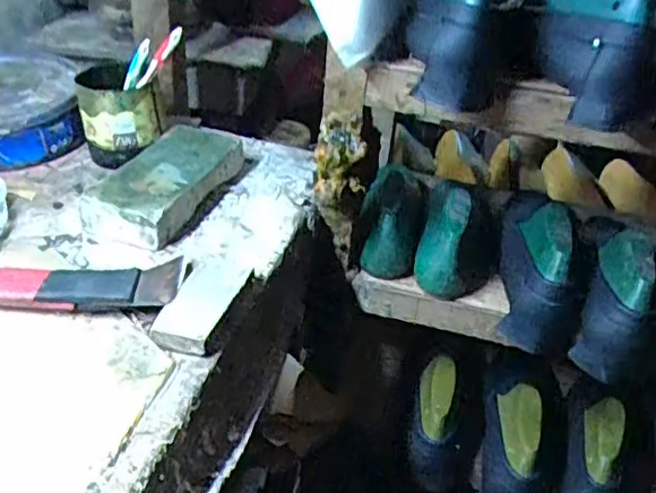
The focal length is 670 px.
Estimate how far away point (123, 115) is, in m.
0.717
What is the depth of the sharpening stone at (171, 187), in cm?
70.2
